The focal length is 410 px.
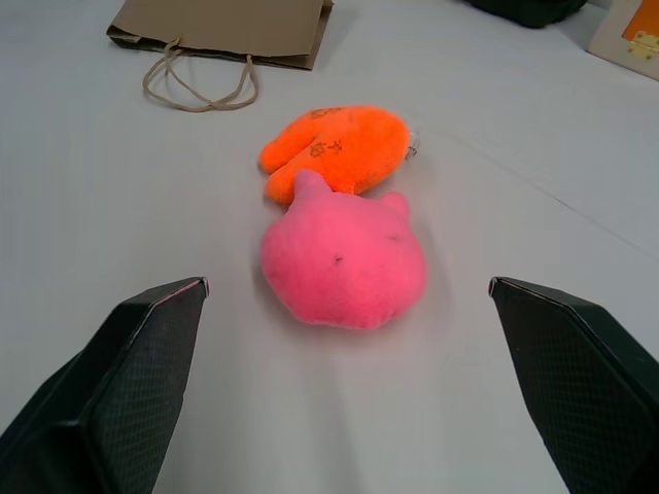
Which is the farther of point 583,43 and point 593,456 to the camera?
point 583,43

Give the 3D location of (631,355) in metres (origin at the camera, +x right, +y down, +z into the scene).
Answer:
(0.047, 0.017, 0.063)

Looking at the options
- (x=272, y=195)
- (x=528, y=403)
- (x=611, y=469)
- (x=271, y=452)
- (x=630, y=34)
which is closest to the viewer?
(x=611, y=469)

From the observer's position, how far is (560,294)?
0.264 feet

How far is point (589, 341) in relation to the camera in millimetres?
67

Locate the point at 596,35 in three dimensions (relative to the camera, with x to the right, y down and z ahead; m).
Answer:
(0.317, -0.246, 0.477)

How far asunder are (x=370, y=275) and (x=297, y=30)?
12.14 inches

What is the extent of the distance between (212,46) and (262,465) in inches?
14.11

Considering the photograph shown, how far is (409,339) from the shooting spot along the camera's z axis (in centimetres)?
22.2

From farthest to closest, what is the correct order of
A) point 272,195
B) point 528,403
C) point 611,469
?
point 272,195, point 528,403, point 611,469

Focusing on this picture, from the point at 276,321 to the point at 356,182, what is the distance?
0.323 ft

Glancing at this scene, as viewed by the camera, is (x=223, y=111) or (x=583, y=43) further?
(x=583, y=43)

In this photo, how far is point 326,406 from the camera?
201 millimetres

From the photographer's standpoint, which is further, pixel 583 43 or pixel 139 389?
pixel 583 43

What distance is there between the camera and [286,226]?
0.206 m

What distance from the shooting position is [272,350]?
0.216 meters

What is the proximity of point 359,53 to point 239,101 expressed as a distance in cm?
14.9

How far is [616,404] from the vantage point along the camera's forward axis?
0.200ft

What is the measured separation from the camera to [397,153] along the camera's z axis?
0.870 feet

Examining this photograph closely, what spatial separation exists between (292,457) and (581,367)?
151 millimetres

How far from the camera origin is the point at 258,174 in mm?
294

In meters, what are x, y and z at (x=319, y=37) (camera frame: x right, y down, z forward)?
(-0.007, -0.216, 0.423)
